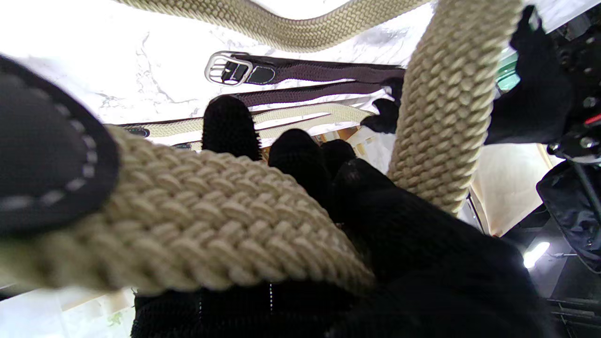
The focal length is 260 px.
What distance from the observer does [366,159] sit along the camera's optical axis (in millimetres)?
1199

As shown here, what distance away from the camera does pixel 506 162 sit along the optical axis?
7.498ft

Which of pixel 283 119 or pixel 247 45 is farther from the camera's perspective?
pixel 283 119

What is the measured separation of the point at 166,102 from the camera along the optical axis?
289 millimetres

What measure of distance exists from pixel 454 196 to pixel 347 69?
32.6cm

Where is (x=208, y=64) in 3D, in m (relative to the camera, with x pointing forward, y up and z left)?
(0.253, 0.106, 0.085)

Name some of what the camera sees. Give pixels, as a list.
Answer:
- weave (188, 220)

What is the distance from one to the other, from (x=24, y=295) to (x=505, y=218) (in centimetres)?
268.8

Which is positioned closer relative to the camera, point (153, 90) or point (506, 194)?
point (153, 90)

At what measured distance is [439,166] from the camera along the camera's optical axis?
0.277 feet

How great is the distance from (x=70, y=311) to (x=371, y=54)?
654 millimetres

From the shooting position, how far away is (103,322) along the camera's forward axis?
0.457m

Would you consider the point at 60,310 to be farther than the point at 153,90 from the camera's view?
Yes

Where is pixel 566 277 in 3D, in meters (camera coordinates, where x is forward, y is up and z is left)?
(2.660, -1.116, -2.889)

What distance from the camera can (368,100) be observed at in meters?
0.575

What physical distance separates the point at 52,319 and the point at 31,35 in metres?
0.493

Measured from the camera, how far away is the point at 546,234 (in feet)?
10.589

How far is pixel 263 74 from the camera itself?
0.953 ft
